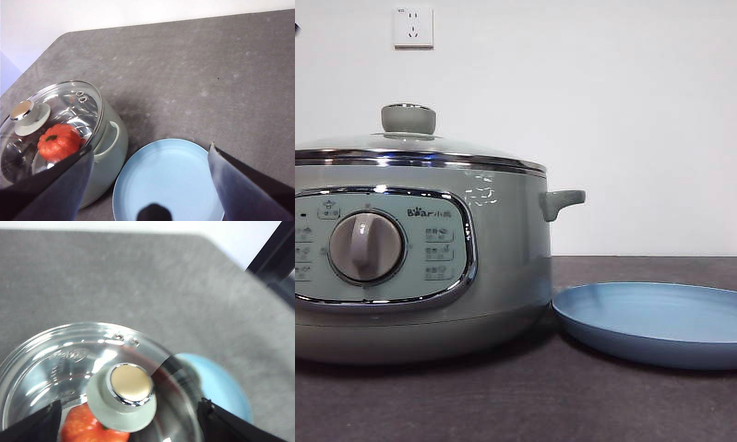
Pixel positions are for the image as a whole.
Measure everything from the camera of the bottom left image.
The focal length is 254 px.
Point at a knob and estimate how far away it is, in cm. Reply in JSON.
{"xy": [122, 395], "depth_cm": 21.6}
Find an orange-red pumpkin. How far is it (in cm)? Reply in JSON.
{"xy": [93, 436], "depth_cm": 26.8}
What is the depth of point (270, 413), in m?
0.541
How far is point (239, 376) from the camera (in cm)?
58.1
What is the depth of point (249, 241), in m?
1.164
